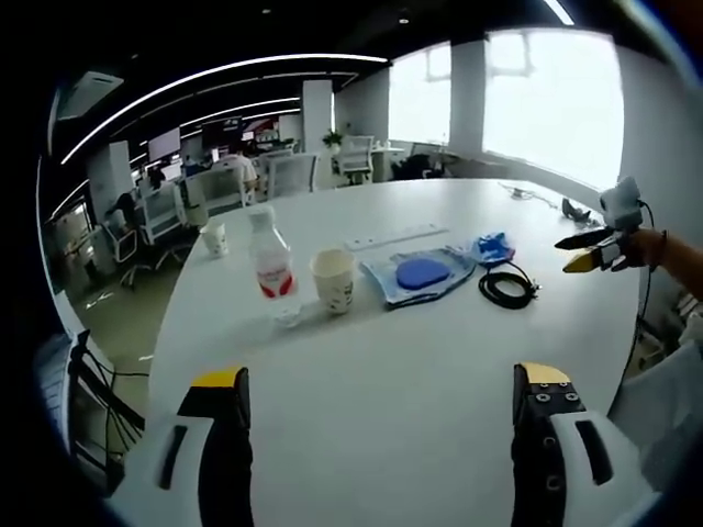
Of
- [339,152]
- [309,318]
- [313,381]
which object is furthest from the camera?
[339,152]

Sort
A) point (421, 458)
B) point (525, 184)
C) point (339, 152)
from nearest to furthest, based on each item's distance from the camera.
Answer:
1. point (421, 458)
2. point (525, 184)
3. point (339, 152)

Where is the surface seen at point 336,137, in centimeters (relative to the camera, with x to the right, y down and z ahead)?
(-58.2, -205.1, 314.0)

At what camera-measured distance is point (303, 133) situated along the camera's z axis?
472.4cm

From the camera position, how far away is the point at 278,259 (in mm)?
271

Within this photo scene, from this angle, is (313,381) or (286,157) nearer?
(313,381)

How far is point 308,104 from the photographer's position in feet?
14.352

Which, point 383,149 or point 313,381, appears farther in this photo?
point 383,149

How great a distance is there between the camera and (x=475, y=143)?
245.6cm

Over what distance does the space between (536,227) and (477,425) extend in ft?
2.457

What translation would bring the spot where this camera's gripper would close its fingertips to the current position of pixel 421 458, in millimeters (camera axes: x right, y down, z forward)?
(50, 138, 50)

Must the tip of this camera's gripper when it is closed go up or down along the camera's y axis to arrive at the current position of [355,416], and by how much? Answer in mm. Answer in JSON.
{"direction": "down", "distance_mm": 109}

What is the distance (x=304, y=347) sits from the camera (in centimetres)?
29.9

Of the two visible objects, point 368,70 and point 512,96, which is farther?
point 368,70

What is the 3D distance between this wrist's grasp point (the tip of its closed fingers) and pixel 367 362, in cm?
17.0

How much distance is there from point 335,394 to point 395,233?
1.474 ft

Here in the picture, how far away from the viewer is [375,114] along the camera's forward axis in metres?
4.167

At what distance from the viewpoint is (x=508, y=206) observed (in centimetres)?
86.2

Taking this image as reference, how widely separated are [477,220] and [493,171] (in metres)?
1.913

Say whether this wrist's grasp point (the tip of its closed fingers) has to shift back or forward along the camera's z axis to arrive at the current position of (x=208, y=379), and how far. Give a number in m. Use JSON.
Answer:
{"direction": "back", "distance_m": 0.045}

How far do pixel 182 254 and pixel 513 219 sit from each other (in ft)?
10.436

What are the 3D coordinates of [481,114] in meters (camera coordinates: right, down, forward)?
(1.333, -1.938, 2.185)

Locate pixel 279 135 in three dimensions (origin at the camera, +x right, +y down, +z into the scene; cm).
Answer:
(-251.5, -358.1, 503.9)

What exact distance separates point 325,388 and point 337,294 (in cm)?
13.2

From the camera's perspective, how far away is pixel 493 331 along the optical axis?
316 mm

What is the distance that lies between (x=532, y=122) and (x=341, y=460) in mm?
2876

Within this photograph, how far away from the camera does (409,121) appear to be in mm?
3448
